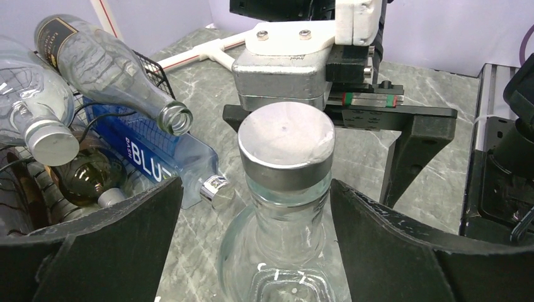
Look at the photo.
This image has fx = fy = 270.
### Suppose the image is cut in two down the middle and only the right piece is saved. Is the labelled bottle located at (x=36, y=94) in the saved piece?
no

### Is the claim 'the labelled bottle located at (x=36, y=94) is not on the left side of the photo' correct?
no

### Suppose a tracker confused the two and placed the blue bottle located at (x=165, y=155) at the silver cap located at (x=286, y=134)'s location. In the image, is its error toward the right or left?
right

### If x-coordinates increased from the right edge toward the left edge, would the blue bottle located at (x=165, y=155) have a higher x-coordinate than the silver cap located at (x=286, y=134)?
yes

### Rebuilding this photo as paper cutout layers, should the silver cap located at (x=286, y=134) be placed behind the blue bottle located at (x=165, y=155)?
no

